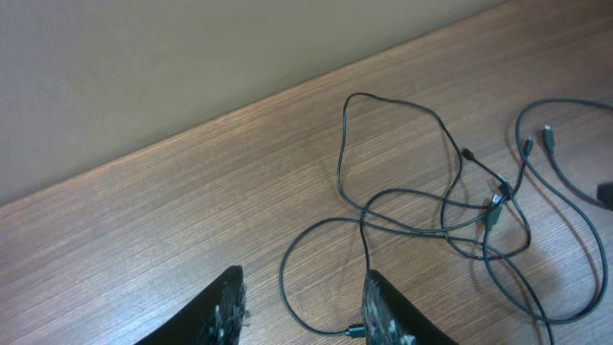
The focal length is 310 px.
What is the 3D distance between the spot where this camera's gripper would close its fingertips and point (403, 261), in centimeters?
30.1

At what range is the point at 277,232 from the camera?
1.278 feet

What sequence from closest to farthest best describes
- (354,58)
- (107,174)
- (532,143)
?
(532,143)
(107,174)
(354,58)

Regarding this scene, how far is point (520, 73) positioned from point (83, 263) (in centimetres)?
67.4

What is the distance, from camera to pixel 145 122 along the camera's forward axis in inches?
17.13

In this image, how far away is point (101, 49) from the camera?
0.330 meters

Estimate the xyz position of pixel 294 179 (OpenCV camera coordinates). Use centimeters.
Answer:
(-1.7, 0.9, 42.0)

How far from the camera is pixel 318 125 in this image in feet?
1.497

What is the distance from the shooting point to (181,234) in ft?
1.301

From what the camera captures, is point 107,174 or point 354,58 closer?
point 107,174

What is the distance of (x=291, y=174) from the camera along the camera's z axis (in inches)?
16.67

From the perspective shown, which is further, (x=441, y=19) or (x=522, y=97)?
(x=441, y=19)

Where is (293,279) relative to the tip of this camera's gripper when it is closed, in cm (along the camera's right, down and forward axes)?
(-1.5, 9.1, 26.9)

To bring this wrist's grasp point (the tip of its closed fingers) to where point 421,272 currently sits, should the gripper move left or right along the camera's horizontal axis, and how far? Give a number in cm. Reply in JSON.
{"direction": "right", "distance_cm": 13.4}

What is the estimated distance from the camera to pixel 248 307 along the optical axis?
35.3 cm

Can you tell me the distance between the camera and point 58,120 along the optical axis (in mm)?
374

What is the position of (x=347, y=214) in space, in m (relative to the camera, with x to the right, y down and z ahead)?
(0.051, 0.052, 0.394)

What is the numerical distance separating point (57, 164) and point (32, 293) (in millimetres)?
168

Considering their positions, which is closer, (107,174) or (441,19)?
(107,174)

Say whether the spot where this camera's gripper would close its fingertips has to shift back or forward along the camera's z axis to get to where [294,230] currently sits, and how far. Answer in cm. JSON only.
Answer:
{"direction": "forward", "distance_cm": 29.4}

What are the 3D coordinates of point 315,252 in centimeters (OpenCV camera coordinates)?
(1.0, 9.6, 37.6)

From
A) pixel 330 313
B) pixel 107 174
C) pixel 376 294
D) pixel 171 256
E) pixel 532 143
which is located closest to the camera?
pixel 376 294

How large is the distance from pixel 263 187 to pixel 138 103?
19.8 centimetres

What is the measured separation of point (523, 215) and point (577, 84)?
0.243 metres

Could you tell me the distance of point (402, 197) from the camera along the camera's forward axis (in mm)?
399

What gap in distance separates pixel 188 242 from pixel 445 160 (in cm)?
35.4

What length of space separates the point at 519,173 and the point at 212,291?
17.53 inches
